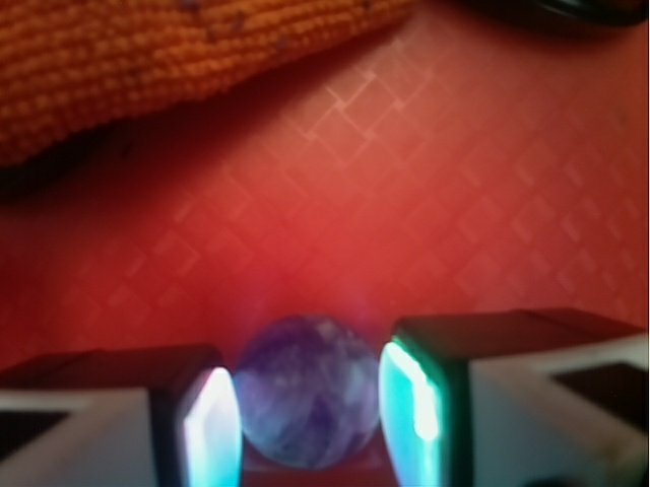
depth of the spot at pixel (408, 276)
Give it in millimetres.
About 70 mm.

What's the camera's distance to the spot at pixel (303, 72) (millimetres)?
About 66 mm.

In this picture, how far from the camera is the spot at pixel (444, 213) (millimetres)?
About 69 mm.

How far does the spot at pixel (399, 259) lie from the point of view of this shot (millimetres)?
About 70 mm.

